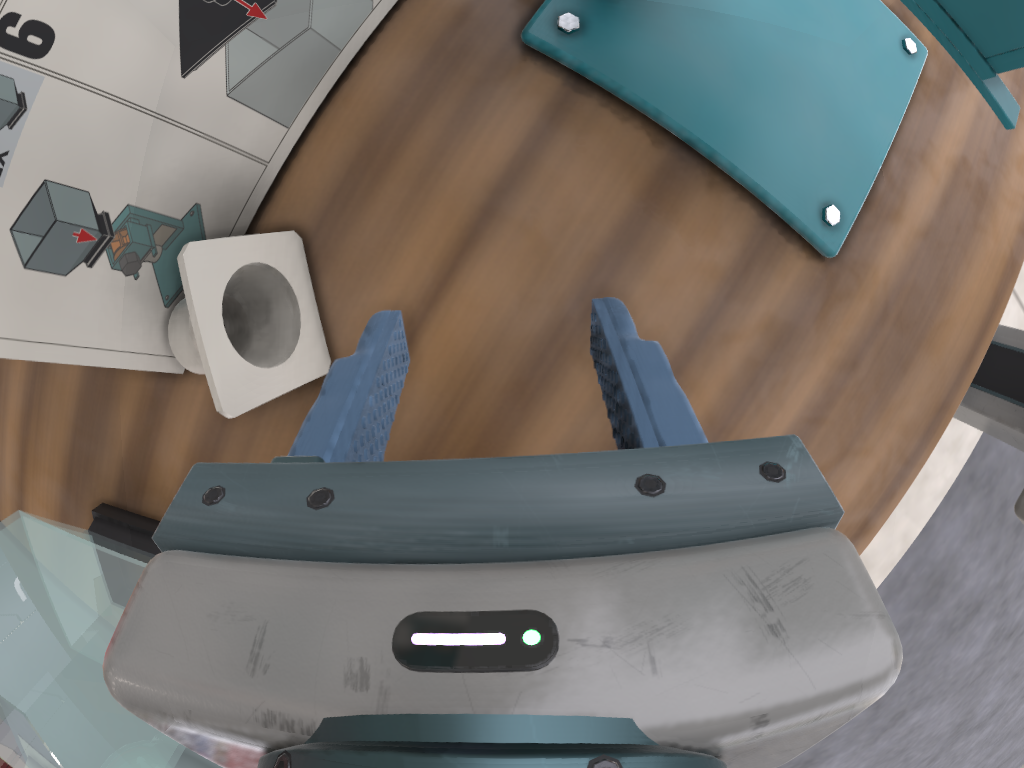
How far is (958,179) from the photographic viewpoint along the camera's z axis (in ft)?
0.600

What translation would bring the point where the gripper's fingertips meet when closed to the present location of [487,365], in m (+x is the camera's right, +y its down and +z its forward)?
(-0.006, 0.010, 0.050)

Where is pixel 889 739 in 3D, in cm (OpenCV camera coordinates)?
(186.1, 175.3, 150.4)

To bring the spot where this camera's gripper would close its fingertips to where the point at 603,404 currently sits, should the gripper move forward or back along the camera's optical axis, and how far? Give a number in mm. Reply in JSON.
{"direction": "forward", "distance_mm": 54}

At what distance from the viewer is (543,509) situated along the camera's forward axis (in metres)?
0.069

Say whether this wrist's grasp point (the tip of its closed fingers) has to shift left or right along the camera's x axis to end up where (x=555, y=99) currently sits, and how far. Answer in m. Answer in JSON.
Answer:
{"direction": "right", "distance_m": 0.023}

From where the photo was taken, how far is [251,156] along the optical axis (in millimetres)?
171

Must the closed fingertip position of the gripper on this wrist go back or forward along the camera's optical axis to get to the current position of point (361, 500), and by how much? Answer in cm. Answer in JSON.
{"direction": "back", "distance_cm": 9.1}

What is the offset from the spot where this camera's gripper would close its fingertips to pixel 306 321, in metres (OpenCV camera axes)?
(-0.082, -0.009, 0.035)

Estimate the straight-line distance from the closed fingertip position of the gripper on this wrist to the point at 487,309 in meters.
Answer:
0.046

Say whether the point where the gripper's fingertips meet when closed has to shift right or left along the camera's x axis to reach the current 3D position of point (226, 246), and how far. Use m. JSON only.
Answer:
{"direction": "left", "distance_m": 0.100}

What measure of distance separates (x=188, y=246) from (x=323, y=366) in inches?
3.19

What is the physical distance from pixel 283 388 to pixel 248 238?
2.39 inches

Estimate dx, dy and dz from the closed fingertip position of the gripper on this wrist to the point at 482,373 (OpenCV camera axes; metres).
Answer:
(-0.008, 0.013, 0.050)

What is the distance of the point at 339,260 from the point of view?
20.1cm

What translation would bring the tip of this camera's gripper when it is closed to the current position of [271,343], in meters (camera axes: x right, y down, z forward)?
(-0.098, 0.000, 0.033)

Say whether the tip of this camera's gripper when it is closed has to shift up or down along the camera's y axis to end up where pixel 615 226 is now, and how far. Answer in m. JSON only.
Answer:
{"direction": "up", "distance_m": 0.048}

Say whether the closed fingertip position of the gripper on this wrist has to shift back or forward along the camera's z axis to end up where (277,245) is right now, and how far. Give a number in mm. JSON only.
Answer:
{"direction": "forward", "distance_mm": 21}

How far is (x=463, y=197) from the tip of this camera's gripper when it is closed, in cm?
6.9

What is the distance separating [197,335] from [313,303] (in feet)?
0.205
